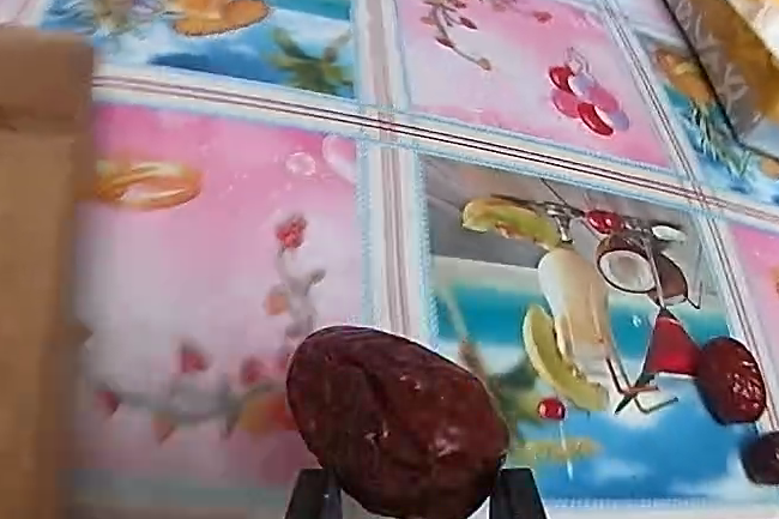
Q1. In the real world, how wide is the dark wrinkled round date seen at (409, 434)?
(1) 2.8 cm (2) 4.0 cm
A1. 1

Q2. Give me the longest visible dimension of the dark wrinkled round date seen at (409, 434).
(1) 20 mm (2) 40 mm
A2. 2

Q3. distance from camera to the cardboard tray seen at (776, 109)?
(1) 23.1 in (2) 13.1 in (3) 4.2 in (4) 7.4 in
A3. 2

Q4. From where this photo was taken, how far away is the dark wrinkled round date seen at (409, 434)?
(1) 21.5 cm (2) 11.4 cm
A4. 2

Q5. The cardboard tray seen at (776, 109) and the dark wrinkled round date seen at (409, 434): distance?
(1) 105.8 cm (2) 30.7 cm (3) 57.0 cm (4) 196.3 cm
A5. 2

